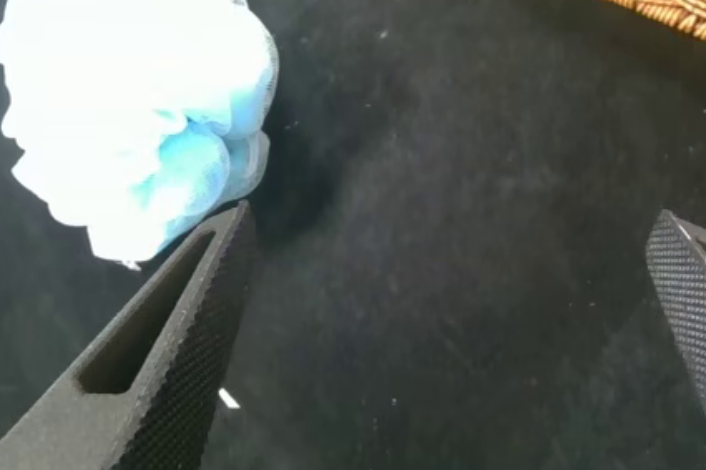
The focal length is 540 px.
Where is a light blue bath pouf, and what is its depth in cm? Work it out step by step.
Location: (133, 98)
Endpoints: (7, 107), (269, 107)
Apparent span = 269 − 7 = 262 px
Physical span ≈ 11.5 cm
Distance = focal length × physical span / apparent span = 540 × 11.5 / 262 = 23.7 cm
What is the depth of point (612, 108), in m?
0.249
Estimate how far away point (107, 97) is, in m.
0.221
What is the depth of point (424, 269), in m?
0.253
